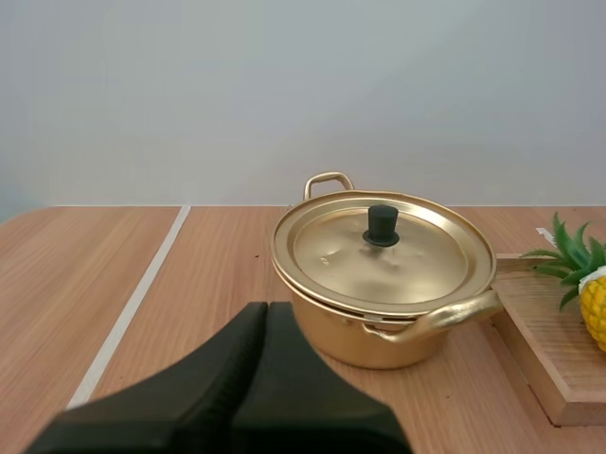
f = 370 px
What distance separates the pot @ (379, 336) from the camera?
roughly 9.1 inches
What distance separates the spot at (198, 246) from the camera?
roughly 16.4 inches
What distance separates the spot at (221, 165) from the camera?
roughly 18.6 inches
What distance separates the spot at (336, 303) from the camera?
roughly 9.0 inches
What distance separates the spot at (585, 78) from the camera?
roughly 16.7 inches
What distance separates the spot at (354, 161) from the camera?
roughly 18.6 inches
